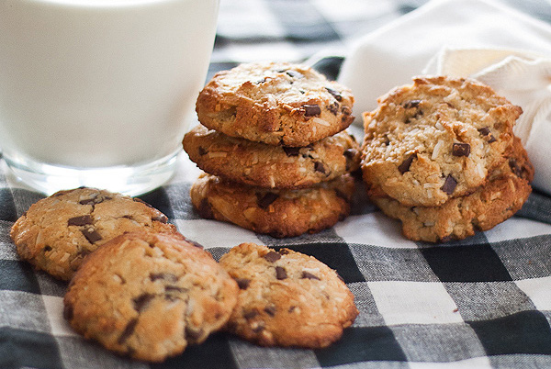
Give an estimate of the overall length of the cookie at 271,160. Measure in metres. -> 0.067 metres
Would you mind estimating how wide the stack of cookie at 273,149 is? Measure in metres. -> 0.071 metres
